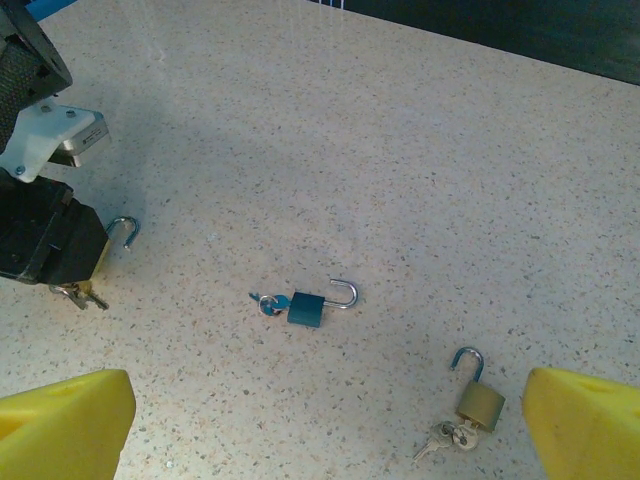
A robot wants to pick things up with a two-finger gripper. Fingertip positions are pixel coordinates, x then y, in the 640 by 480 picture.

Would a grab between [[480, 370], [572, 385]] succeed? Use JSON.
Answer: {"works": false, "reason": "slips"}

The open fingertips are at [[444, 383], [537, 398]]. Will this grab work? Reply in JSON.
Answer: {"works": false, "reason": "slips"}

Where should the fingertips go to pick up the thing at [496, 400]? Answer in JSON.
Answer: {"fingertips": [[440, 393], [514, 401]]}

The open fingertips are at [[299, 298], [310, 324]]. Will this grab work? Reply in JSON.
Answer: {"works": false, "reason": "too_narrow"}

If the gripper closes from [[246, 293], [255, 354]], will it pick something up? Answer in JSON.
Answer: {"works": false, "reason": "misses"}

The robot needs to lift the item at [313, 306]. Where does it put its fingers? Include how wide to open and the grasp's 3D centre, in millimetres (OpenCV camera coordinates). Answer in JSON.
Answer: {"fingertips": [[305, 282], [317, 342]], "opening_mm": 51, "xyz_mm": [-8, 51, 301]}

